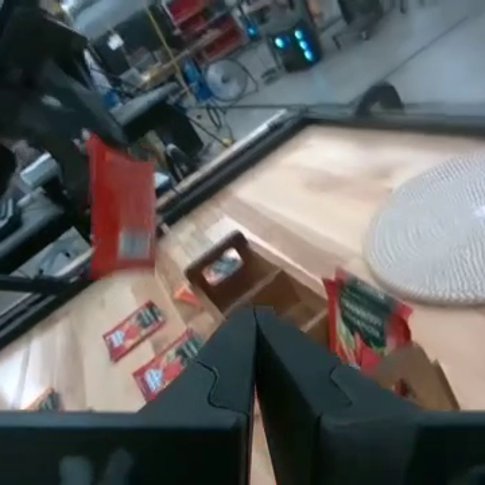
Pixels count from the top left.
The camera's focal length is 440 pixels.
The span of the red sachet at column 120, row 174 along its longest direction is 6.3 centimeters.
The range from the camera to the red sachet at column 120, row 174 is 23.6 centimeters.
